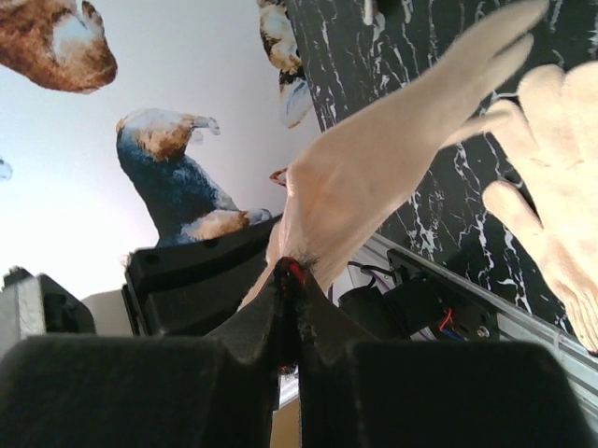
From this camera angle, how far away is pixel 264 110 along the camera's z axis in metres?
0.661

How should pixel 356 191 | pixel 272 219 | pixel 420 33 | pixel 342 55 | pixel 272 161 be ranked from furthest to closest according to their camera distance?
1. pixel 272 161
2. pixel 342 55
3. pixel 420 33
4. pixel 272 219
5. pixel 356 191

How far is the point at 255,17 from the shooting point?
613mm

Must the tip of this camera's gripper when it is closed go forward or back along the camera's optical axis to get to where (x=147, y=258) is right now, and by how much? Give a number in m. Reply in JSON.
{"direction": "forward", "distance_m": 0.042}

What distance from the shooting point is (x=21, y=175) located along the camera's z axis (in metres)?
0.556

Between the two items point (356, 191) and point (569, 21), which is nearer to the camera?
point (356, 191)

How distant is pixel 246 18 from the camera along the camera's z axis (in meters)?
0.609

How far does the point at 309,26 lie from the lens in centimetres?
51.7

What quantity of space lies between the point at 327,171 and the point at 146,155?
542 millimetres

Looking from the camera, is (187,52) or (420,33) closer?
(420,33)

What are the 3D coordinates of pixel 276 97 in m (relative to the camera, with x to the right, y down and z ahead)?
(-0.043, -0.236, 0.661)

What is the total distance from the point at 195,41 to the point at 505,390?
671 millimetres

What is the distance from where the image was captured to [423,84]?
5.98 inches

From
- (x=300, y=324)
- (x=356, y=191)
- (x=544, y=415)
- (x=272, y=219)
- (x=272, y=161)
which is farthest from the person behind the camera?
(x=272, y=161)

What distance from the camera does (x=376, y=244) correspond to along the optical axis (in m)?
0.614

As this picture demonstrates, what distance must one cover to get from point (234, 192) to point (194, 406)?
66.6 cm

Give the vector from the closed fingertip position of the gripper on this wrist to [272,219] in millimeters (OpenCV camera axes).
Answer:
(-13, -24, 62)

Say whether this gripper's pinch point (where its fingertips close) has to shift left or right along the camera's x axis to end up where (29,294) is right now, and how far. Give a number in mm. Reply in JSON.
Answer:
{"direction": "left", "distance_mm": 107}

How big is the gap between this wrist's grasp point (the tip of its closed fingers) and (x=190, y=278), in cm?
6.7

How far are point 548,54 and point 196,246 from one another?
25.0 cm

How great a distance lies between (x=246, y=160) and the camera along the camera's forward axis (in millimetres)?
673

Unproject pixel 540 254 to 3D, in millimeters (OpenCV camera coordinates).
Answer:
(195, 21, 294)

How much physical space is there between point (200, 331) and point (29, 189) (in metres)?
0.552

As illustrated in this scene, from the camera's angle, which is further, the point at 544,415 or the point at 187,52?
the point at 187,52

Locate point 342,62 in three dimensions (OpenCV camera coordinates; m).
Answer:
(0.056, -0.216, 0.474)

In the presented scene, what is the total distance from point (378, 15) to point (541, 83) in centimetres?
19.6

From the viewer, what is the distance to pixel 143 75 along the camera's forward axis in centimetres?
57.8
